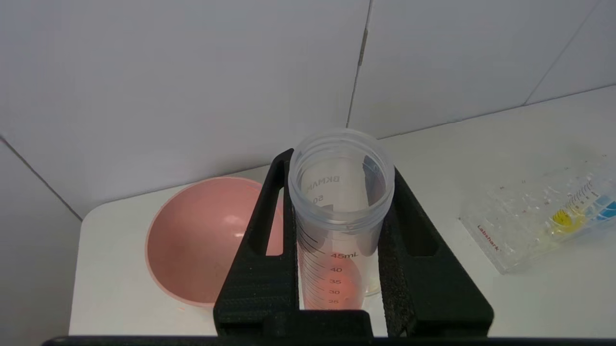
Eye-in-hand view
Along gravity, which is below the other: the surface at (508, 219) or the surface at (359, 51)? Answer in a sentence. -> Of the surface at (508, 219) and the surface at (359, 51), the surface at (508, 219) is lower.
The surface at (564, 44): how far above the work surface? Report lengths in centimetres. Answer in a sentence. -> The surface at (564, 44) is 11.9 cm above the work surface.
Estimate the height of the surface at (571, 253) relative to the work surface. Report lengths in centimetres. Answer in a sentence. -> Measured up from the work surface, the surface at (571, 253) is at 0.0 cm.
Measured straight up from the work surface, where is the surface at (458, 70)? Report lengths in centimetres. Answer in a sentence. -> Measured up from the work surface, the surface at (458, 70) is at 10.7 cm.
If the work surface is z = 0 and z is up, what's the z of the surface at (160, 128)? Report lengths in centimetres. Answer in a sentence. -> Measured up from the work surface, the surface at (160, 128) is at 11.3 cm.
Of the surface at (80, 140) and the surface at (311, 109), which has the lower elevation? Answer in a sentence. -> The one that's lower is the surface at (311, 109).
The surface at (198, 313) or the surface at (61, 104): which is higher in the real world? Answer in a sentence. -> Of the surface at (198, 313) and the surface at (61, 104), the surface at (61, 104) is higher.
